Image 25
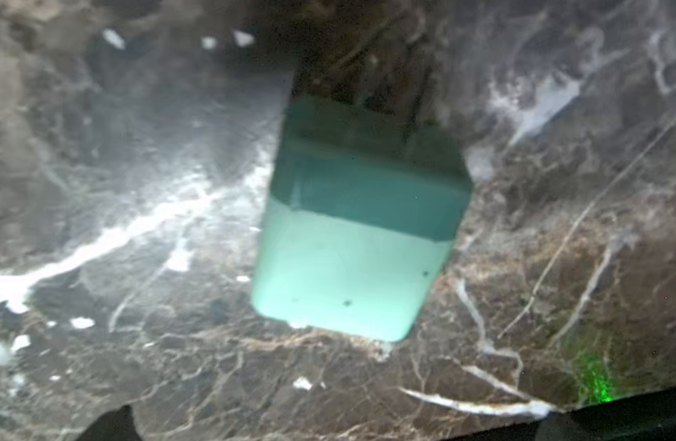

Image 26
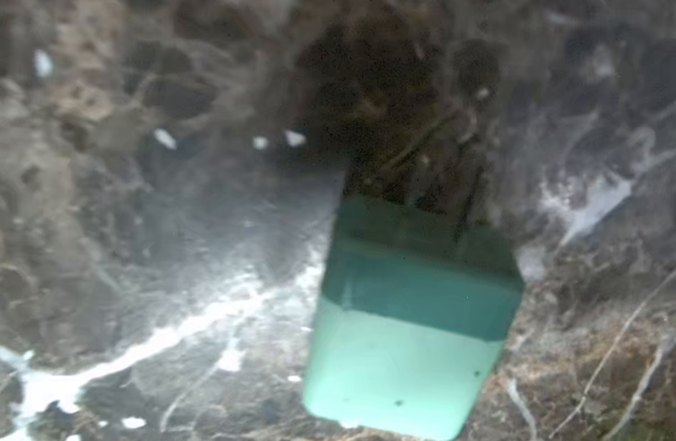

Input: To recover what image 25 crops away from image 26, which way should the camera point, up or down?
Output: up
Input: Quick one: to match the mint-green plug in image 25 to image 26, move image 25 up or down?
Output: down
